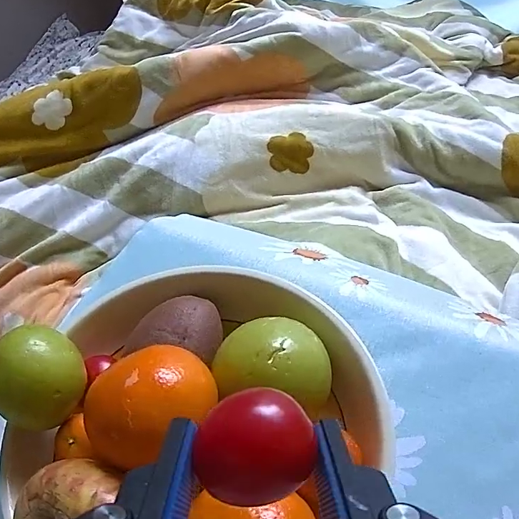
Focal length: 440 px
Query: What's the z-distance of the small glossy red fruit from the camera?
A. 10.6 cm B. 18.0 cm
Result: A
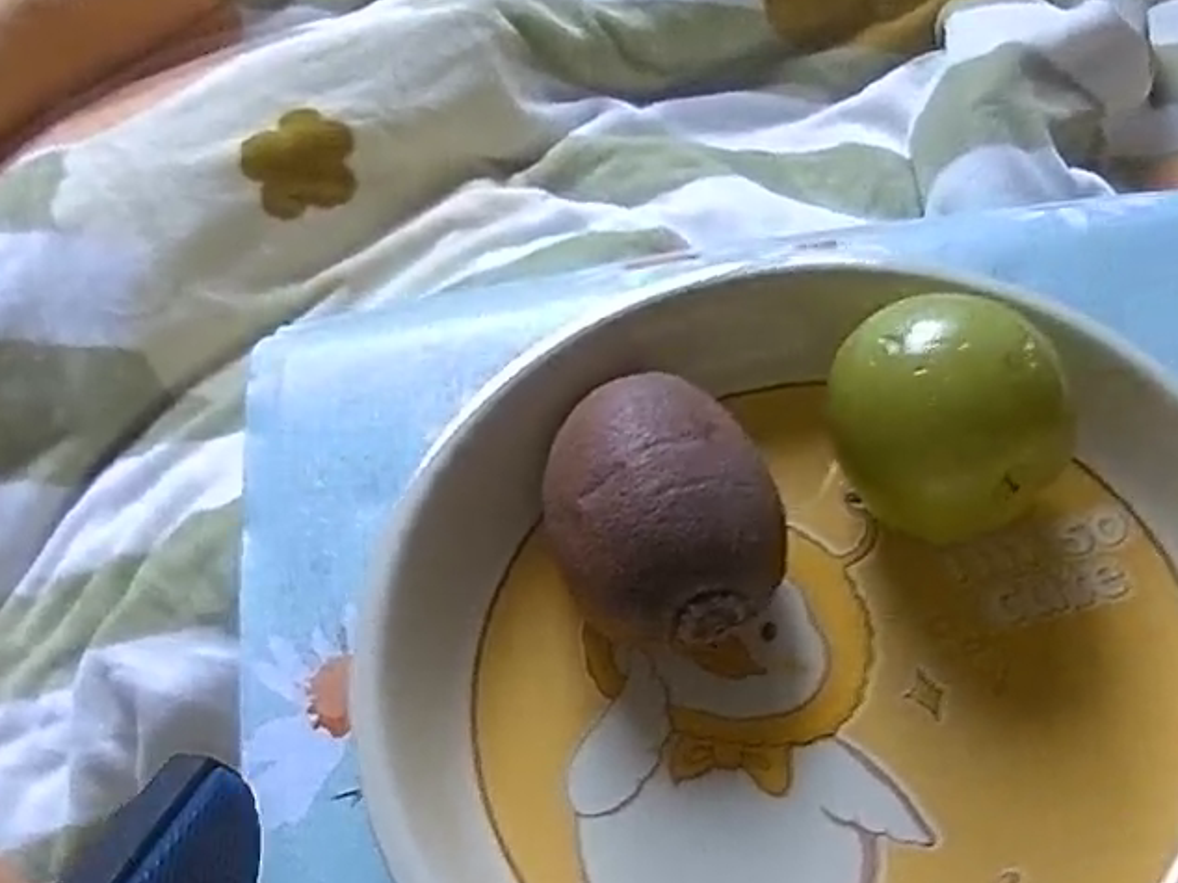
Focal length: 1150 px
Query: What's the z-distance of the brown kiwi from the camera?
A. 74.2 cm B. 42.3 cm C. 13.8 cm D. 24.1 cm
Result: D
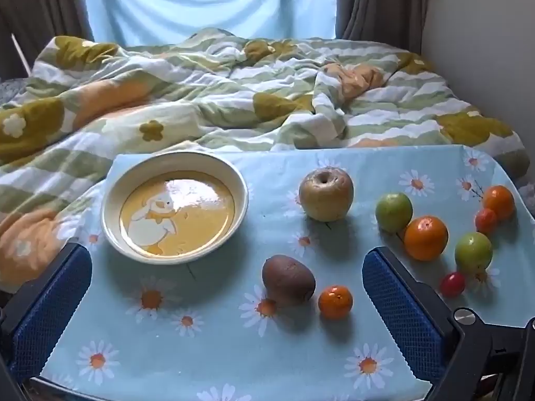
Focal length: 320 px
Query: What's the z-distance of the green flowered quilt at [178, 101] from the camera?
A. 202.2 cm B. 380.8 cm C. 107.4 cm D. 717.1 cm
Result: C
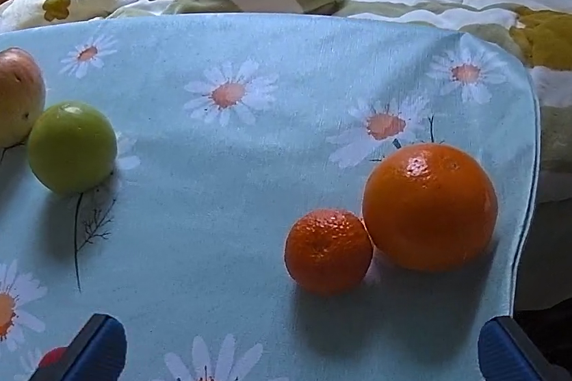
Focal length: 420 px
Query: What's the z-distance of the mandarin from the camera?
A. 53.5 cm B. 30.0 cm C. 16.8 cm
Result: C
